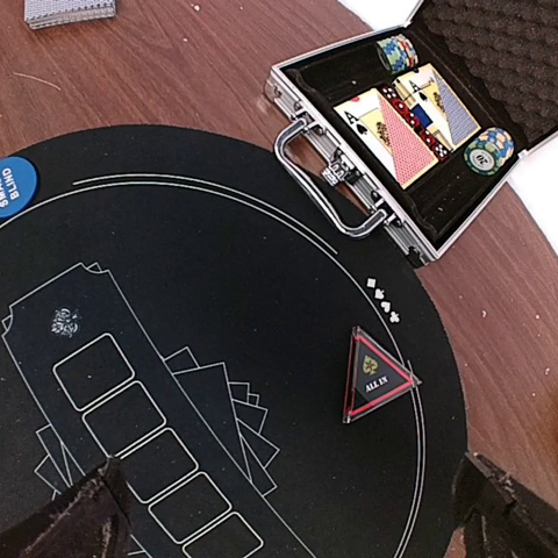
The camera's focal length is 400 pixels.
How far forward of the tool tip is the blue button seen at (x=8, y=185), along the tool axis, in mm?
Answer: Looks like 170 millimeters.
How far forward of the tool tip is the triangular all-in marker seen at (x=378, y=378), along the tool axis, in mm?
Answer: Looks like 162 millimeters.
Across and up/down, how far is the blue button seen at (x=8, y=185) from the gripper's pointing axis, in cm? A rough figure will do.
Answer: Go 20 centimeters left and 5 centimeters up.
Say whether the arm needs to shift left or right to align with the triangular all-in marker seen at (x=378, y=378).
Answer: Right for the triangular all-in marker seen at (x=378, y=378).
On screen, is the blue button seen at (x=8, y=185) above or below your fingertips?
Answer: The blue button seen at (x=8, y=185) appears above the fingertips in the 2D image.
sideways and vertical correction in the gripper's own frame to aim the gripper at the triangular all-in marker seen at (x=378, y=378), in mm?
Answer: It's 63 millimeters right and 93 millimeters down.
